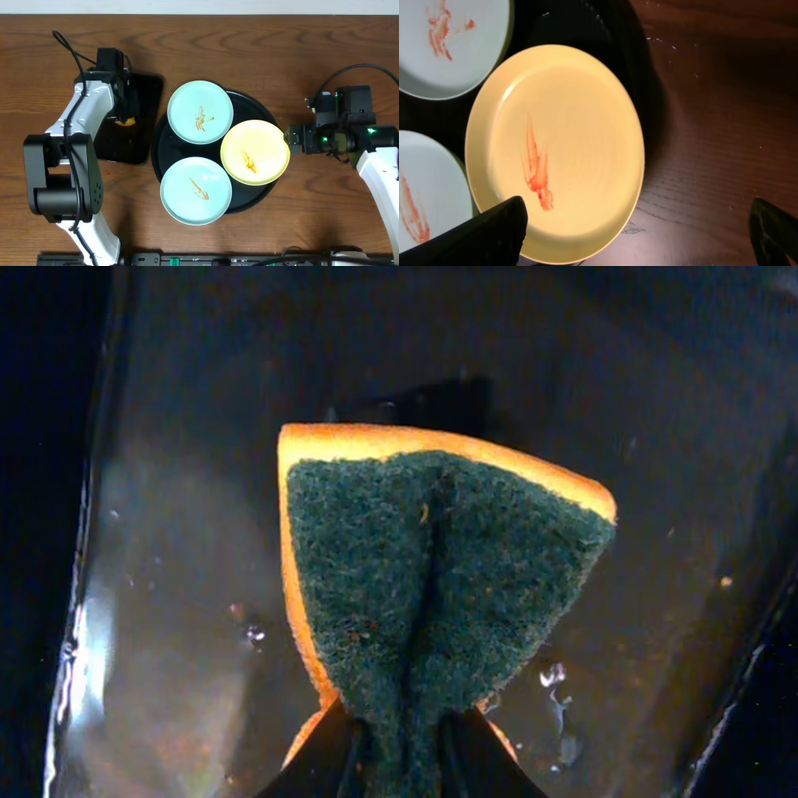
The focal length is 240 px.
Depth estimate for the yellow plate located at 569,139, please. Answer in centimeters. 21.8 centimeters.
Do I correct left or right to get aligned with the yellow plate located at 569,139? Left.
